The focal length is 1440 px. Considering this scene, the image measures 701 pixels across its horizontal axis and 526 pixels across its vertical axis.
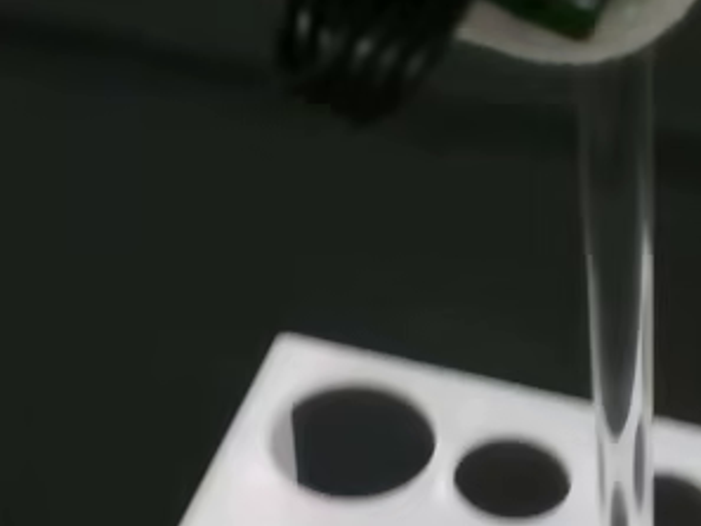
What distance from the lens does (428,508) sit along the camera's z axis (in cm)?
25.3

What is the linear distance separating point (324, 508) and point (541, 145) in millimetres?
237

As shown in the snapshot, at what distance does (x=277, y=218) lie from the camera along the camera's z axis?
1.454ft

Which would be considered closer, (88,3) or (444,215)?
(444,215)

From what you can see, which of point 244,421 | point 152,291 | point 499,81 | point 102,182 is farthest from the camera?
point 499,81

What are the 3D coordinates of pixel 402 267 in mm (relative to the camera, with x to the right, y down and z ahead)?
(15, 1, 427)

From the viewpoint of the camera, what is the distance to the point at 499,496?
0.369m

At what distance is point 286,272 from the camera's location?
1.397ft

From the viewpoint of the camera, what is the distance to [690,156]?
1.512ft

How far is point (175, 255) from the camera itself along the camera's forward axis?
432mm

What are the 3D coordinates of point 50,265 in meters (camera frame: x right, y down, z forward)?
(-0.087, 0.001, 0.430)

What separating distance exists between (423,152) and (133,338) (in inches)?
4.59

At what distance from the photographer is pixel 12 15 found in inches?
20.58

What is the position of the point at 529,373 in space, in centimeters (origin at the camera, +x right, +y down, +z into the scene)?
(4.9, 3.1, 39.4)

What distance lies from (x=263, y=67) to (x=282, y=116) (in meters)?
0.027

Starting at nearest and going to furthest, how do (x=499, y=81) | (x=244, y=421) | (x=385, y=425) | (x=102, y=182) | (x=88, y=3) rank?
(x=244, y=421) → (x=385, y=425) → (x=102, y=182) → (x=499, y=81) → (x=88, y=3)

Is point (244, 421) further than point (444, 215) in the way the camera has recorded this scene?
No

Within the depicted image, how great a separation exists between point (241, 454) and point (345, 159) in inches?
8.33

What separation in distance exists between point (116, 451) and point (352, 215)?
0.361 ft

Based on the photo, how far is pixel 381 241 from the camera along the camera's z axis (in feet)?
1.425

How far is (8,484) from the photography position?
0.371 m

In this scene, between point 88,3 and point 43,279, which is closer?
point 43,279

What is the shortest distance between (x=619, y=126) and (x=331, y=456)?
0.771ft
